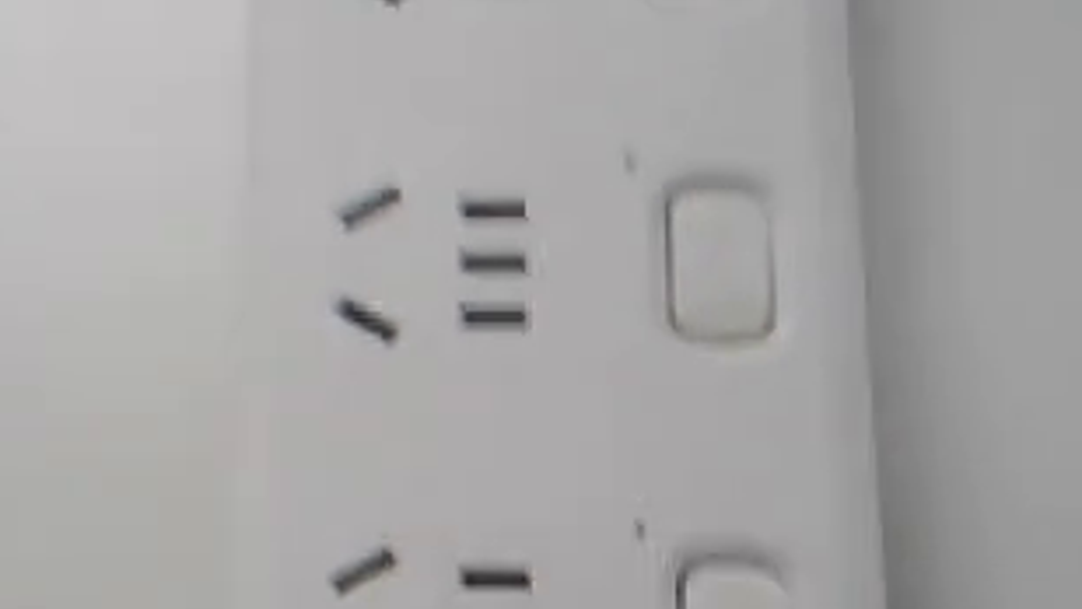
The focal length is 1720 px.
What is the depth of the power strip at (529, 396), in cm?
17.9
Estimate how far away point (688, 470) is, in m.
0.175
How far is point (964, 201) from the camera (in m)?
0.219
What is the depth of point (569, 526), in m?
0.174
